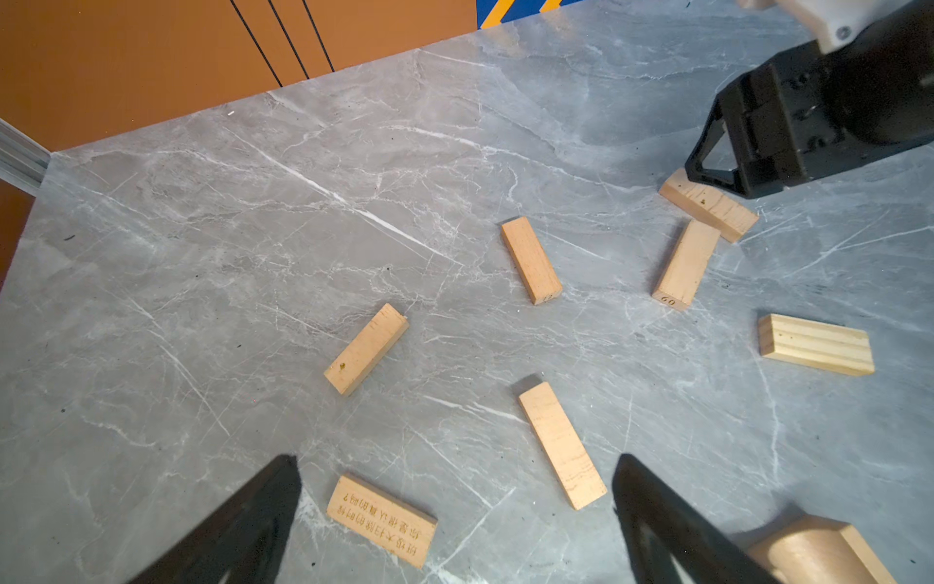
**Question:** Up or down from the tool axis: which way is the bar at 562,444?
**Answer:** Down.

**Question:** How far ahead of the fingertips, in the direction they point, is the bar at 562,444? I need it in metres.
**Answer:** 0.095 metres.

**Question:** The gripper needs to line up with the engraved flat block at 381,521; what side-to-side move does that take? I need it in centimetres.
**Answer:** 4.9 centimetres to the left.

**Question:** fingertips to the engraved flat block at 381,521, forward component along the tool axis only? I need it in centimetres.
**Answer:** 7.1 centimetres.

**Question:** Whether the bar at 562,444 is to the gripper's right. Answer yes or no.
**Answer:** Yes.

